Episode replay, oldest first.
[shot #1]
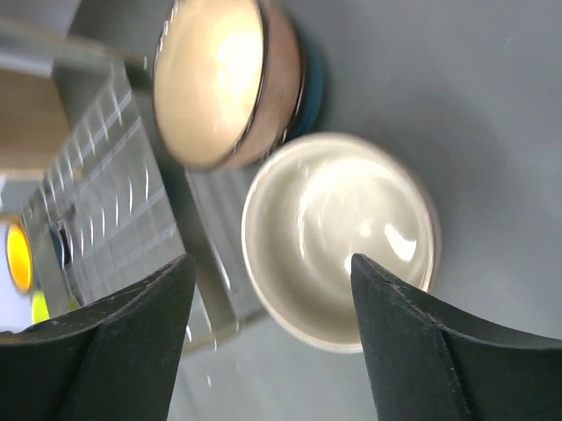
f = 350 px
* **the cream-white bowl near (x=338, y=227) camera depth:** 11 inches
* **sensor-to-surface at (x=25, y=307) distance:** 33 inches
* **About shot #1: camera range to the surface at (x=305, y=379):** 13 inches
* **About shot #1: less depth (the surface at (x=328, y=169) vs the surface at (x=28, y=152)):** The surface at (x=328, y=169)
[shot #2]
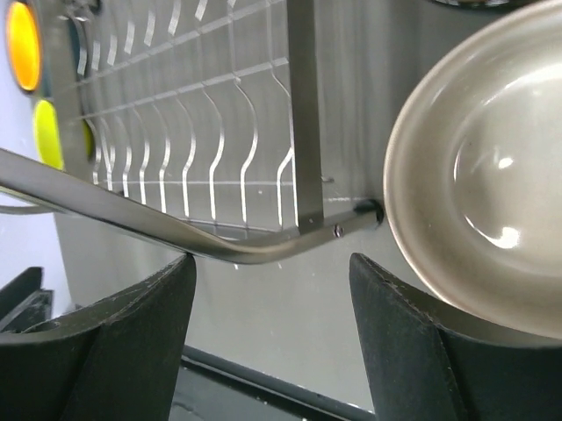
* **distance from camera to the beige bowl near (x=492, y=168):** 8 inches
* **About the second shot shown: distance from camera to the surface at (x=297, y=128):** 8 inches
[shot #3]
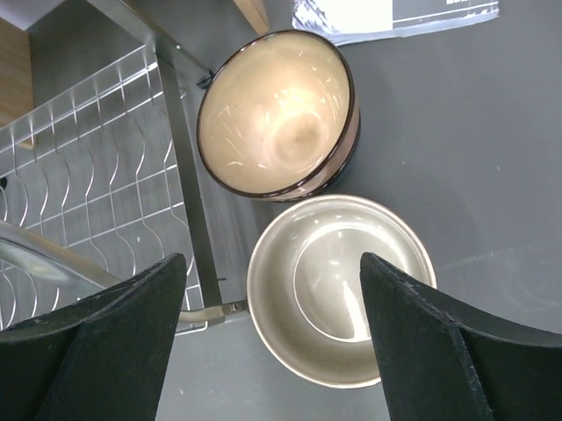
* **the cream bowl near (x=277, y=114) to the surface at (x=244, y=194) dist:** 4 inches
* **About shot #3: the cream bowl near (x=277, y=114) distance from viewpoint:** 12 inches
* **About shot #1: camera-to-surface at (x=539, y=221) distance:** 8 inches
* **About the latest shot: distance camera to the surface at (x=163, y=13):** 17 inches
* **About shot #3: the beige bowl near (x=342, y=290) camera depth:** 12 inches
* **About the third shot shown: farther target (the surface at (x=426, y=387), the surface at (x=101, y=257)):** The surface at (x=101, y=257)
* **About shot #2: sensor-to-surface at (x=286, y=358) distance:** 13 inches
